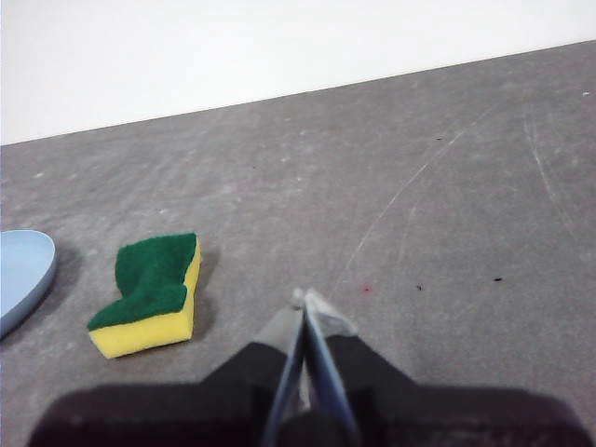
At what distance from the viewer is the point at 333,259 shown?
0.34 metres

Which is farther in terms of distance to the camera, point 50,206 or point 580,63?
point 580,63

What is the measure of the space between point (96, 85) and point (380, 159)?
58.6 centimetres

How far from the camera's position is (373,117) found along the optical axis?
0.59 meters

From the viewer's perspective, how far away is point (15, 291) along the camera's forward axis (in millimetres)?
383

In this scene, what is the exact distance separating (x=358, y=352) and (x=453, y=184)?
0.34 m

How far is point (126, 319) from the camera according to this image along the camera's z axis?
0.28 m

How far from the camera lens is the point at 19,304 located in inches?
13.01

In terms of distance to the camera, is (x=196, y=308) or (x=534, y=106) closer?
(x=196, y=308)

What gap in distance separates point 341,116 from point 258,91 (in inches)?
8.61

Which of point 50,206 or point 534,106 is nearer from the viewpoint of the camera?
point 534,106

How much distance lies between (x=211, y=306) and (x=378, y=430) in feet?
0.94

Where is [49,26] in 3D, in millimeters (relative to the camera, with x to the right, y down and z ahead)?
(-440, -337, 723)

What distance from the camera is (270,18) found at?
2.281ft

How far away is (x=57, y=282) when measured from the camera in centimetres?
39.4

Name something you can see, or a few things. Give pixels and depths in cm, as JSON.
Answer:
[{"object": "plate", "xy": [20, 273], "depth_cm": 40.6}, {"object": "cloth", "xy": [154, 292], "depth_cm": 29.8}, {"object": "grey tabletop", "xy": [448, 215], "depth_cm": 36.3}]

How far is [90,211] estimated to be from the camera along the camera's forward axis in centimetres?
51.0

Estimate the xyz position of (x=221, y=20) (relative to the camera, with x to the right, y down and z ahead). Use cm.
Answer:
(-14.0, -33.7, 70.2)
